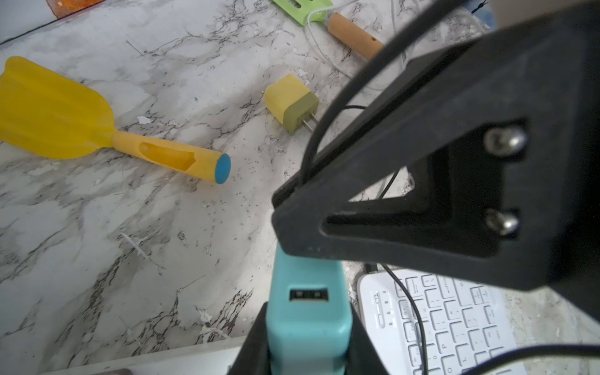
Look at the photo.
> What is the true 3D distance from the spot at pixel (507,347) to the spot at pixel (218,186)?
12.3 inches.
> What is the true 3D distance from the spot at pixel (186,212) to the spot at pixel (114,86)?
5.9 inches.
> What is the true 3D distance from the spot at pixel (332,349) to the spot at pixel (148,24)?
13.6 inches.
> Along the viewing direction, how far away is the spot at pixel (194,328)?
6.5 inches.
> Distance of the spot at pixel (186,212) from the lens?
7.4 inches.
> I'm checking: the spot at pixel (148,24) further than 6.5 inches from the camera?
Yep.
